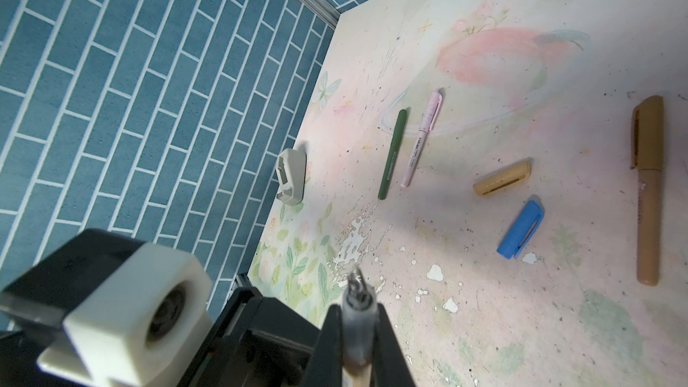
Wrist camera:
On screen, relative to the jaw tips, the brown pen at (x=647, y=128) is higher.
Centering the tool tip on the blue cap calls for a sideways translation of 17 centimetres right.
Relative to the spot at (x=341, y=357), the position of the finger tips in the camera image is higher.
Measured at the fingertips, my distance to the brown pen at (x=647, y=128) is 27 centimetres.
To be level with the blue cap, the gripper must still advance 13 centimetres.
